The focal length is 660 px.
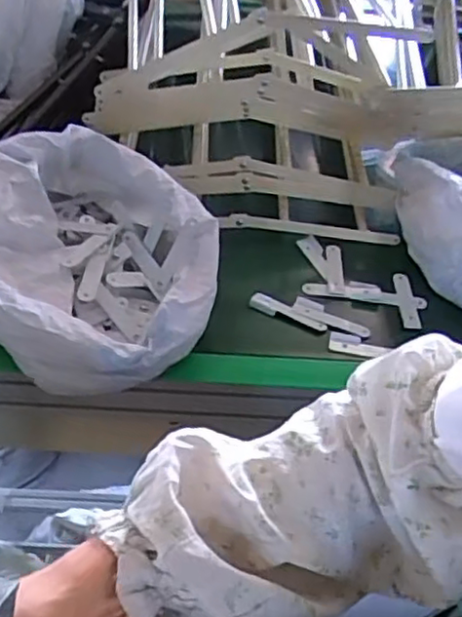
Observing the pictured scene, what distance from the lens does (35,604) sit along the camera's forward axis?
0.958 feet

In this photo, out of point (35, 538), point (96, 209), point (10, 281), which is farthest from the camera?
point (35, 538)

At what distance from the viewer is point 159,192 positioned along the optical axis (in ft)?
2.559

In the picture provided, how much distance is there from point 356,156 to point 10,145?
0.508 metres

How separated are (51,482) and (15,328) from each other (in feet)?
3.191

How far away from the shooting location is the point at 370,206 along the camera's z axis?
93.8cm

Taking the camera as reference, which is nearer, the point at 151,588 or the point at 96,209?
the point at 151,588

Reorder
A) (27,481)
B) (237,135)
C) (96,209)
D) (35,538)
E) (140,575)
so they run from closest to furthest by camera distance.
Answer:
1. (140,575)
2. (96,209)
3. (237,135)
4. (35,538)
5. (27,481)

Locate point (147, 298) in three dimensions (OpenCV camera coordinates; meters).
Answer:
(-0.097, -0.011, 0.759)

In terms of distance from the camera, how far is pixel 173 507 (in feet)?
1.070

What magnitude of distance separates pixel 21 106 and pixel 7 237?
41.1cm

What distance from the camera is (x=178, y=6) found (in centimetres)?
138.8

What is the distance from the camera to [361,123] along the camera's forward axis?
3.029ft

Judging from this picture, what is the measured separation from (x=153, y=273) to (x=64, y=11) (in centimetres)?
54.3

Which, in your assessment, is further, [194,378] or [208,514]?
[194,378]

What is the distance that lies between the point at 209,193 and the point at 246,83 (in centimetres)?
15.4

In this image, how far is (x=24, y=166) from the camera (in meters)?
0.749

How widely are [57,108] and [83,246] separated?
0.822ft

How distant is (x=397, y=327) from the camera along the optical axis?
2.656 feet

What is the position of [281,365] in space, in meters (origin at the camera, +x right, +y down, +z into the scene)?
(0.057, 0.064, 0.741)

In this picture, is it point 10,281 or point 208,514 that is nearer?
point 208,514

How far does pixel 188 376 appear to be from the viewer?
72.8cm

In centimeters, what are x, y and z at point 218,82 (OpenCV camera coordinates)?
(-1.7, -30.2, 89.3)
